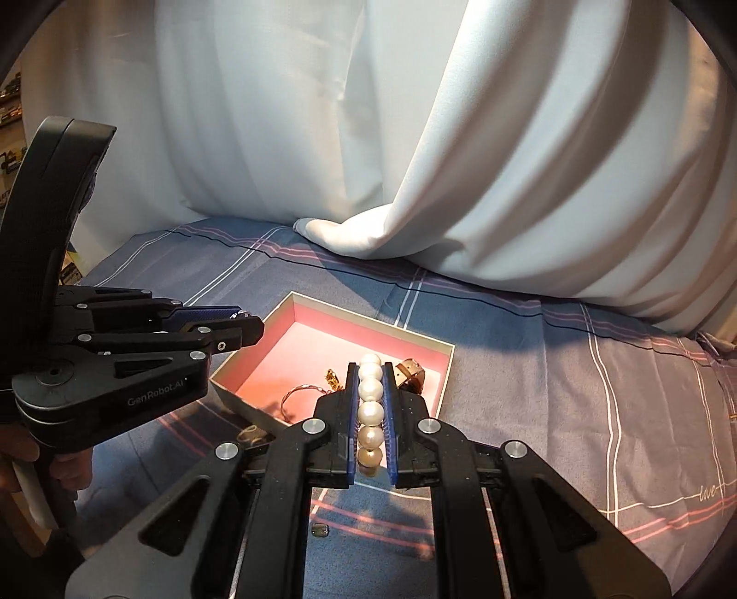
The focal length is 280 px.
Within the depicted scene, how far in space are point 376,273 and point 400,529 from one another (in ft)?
1.19

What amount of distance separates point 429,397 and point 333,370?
0.11m

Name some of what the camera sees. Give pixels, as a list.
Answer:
- pearl bracelet (371, 406)
- gold ring (332, 379)
- thin bangle (299, 392)

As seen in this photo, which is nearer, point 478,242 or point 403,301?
point 478,242

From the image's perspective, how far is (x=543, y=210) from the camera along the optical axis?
0.897 feet

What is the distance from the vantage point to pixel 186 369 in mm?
91

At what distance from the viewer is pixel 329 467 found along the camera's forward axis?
64mm

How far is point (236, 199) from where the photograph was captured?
0.54 meters

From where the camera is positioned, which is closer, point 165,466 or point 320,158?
point 165,466

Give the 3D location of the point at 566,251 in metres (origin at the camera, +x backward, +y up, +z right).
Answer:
(-0.285, 0.058, 0.247)

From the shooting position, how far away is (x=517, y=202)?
0.827ft

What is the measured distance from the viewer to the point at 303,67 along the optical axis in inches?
11.59

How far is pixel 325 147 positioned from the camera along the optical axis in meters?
0.40

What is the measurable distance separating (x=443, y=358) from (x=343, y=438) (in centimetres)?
24.7

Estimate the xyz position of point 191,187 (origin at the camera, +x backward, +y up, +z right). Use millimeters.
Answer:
(-538, 259, -411)

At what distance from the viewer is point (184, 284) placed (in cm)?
42.3

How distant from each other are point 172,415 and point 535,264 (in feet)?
1.50

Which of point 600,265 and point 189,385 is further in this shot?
point 600,265
